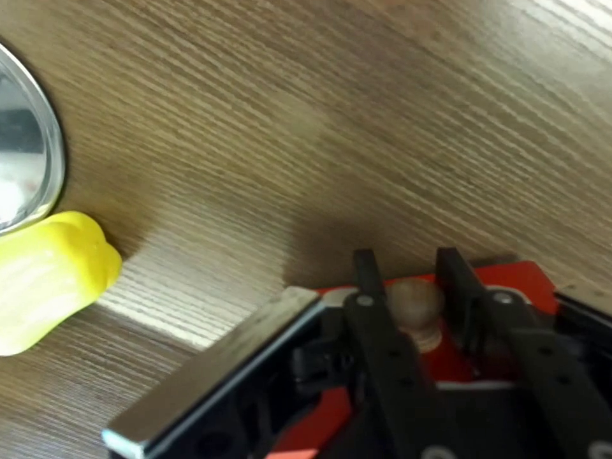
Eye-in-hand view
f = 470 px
Locate a round wooden knob and estimate the distance from the camera (centimeters). It may not be in the frame, in which case answer null.
(415, 303), 15.9 cm
Estimate the distance from the camera to the spot at pixel (189, 200). Use centimeters.
21.1 cm
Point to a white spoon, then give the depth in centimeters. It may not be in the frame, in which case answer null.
null
Report the depth value at the spot at pixel (52, 43). Use centimeters.
19.0 cm
